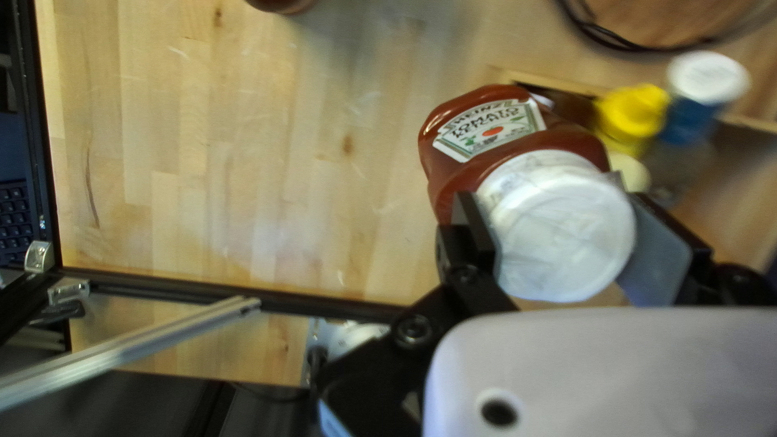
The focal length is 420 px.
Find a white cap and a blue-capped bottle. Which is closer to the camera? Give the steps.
White cap: at (559, 211), depth: about 13.8 cm
Blue-capped bottle: at (708, 78), depth: about 28.5 cm
Compare the depths: 13.8 < 28.5
Answer: white cap
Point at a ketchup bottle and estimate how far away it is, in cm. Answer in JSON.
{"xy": [503, 151], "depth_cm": 16.4}
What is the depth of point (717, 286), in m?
0.110
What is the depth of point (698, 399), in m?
0.067
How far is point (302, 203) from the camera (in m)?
0.482
